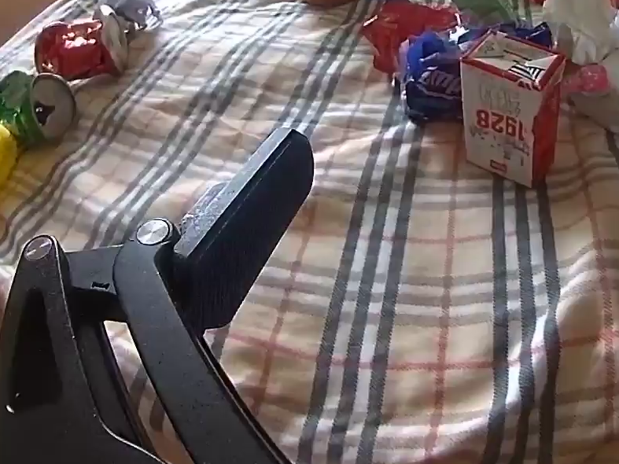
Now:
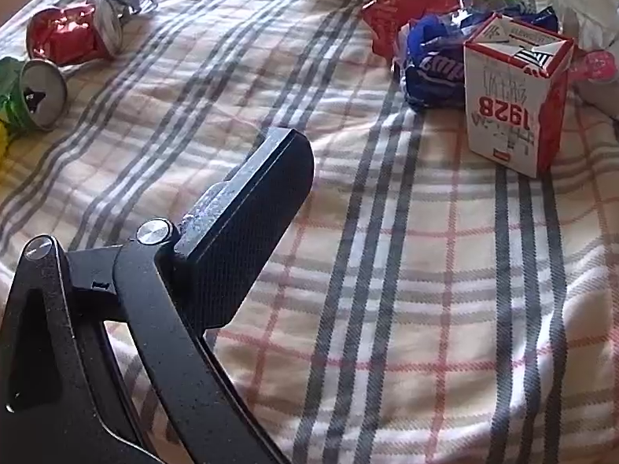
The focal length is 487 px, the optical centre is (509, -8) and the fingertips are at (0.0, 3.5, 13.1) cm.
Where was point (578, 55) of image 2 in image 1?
[571, 69]
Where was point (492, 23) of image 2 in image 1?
[488, 39]
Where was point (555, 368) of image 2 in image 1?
[549, 366]
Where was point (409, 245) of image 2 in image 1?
[409, 251]
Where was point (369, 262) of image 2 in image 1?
[371, 267]
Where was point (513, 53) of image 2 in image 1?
[507, 68]
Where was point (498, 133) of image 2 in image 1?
[494, 144]
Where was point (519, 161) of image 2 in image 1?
[515, 171]
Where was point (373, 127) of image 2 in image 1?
[375, 140]
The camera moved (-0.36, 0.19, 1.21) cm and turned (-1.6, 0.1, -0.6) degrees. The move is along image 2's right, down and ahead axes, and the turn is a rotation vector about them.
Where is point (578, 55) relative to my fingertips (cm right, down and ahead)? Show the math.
Match in image 1: (571, 69)
Lens distortion: small
With the camera's turn undone = (571, 69) rotated by (1.6, -0.1, 0.6) degrees = (569, 56)
Shift in x = 569 - 578 = -9 px, too small to triangulate
Depth by eye: about 34.0 cm
Right of the camera = (x - centre x) * depth / focal length = (578 - 509) * 34.0 / 487 = 4.8 cm
Down from the camera = (y - centre y) * depth / focal length = (55 - (-8)) * 34.0 / 487 = 4.4 cm
From the fingertips = (right, down, depth) - fingertips = (4.8, 4.4, 34.0) - (0.0, 3.5, 13.1) = (4.8, 0.9, 20.9) cm
Would the fingertips close on that exact spot? no
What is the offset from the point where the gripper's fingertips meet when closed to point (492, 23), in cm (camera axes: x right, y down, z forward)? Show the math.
Match in image 1: (488, 39)
Lens distortion: small
With the camera's turn undone = (488, 39) rotated by (1.6, -0.1, 0.6) degrees = (487, 25)
Shift in x = 487 - 492 = -5 px, too small to triangulate
Depth by eye: about 24.9 cm
Right of the camera = (x - centre x) * depth / focal length = (492 - 509) * 24.9 / 487 = -0.9 cm
Down from the camera = (y - centre y) * depth / focal length = (23 - (-8)) * 24.9 / 487 = 1.6 cm
From the fingertips = (right, down, depth) - fingertips = (-0.9, 1.6, 24.9) - (0.0, 3.5, 13.1) = (-0.9, -1.9, 11.8) cm
Would the fingertips close on that exact spot? no
